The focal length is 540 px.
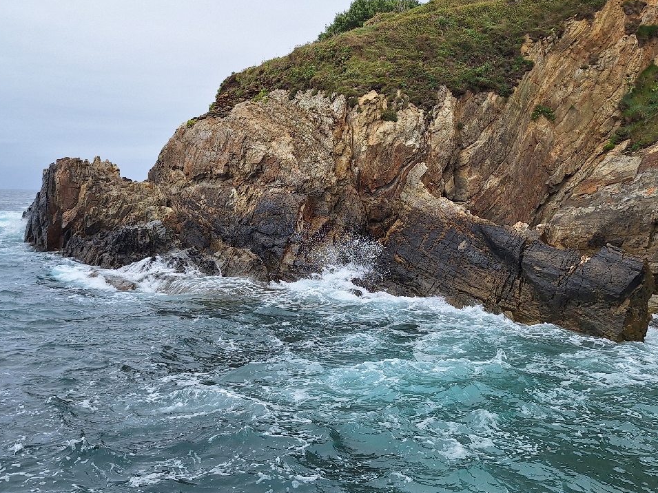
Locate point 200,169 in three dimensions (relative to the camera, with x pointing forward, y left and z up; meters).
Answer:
(26.65, 6.56, 3.91)

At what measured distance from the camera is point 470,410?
12085mm

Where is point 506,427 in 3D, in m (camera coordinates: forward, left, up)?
(11.40, -3.53, -3.66)

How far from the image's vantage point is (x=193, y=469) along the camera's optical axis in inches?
361

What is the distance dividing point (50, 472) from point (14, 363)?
6009mm

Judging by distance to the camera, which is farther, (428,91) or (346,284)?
(428,91)

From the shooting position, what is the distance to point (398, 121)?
84.8ft

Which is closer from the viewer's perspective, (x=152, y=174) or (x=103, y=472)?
(x=103, y=472)

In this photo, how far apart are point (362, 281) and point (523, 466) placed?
43.2ft

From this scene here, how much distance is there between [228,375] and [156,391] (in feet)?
6.28

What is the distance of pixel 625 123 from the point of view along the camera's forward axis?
26286 mm

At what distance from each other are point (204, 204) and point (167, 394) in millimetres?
15175

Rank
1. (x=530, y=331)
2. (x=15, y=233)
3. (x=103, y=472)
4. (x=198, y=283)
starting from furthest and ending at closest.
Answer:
(x=15, y=233) > (x=198, y=283) > (x=530, y=331) > (x=103, y=472)

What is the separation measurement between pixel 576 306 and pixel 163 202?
1931 cm

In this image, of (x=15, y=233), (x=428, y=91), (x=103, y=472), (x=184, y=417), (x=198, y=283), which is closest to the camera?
(x=103, y=472)

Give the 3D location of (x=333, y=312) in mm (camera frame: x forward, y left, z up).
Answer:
(19391, -123, -2376)

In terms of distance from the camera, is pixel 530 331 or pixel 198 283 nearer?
pixel 530 331

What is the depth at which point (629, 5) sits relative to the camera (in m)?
28.7

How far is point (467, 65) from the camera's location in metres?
28.3

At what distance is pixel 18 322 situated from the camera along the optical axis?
16923 mm

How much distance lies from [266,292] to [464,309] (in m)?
7.53

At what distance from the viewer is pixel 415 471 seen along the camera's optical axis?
9.59 meters

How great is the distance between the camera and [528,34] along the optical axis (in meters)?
29.1
